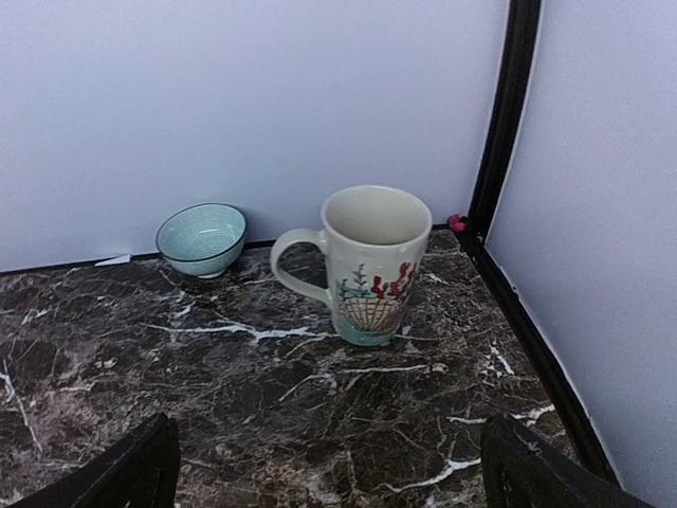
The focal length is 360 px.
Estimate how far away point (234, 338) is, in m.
0.367
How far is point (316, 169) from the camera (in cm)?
46.2
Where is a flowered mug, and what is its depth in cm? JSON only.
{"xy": [370, 265], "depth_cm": 27.8}
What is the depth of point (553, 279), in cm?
39.2
